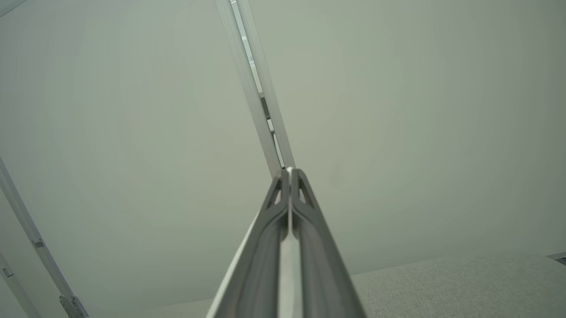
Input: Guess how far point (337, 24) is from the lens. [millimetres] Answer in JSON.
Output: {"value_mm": 519}
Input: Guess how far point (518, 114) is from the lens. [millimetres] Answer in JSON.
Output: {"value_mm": 500}
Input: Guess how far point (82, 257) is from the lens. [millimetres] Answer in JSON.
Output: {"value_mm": 760}
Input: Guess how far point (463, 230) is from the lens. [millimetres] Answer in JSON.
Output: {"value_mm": 577}
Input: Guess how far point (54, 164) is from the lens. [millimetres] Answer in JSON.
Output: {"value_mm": 688}
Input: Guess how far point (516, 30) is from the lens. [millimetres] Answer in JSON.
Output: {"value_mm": 462}
